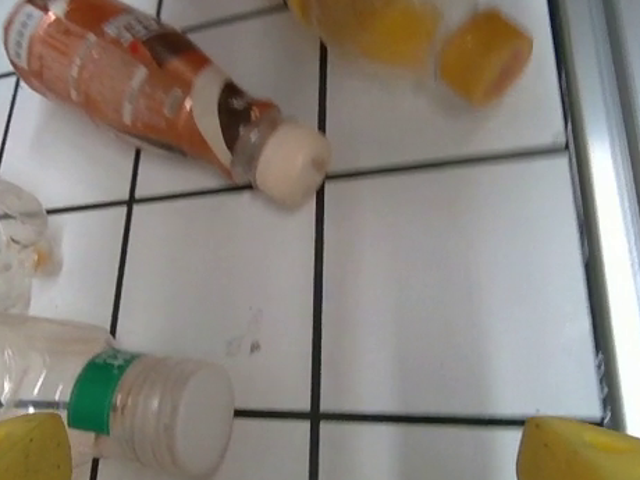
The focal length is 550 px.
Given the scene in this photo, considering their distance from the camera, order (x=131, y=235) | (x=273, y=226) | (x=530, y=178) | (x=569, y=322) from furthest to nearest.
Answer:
(x=131, y=235)
(x=273, y=226)
(x=530, y=178)
(x=569, y=322)

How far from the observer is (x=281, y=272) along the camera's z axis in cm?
23.4

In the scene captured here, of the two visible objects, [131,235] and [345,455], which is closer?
[345,455]

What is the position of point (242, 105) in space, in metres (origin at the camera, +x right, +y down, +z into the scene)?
(-0.032, -0.056, 0.225)

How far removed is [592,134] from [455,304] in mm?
82

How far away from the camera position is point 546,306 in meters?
0.199

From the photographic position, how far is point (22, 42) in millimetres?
242

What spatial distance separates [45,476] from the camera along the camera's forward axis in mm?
84

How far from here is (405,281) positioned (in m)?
0.217

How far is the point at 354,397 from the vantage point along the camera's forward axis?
0.685 ft

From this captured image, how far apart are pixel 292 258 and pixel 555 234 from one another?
4.03 inches

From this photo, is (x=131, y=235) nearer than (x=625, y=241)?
No

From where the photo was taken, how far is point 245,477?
21.1 centimetres

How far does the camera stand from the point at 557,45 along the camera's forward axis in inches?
9.11

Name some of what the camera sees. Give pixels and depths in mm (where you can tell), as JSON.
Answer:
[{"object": "green band", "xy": [98, 391]}, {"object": "brown bottle", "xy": [163, 86], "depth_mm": 225}]

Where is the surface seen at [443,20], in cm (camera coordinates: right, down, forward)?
(4.4, -7.9, 20.1)

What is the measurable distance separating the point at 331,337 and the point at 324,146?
0.078m

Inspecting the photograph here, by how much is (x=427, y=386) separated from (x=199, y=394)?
0.082 meters
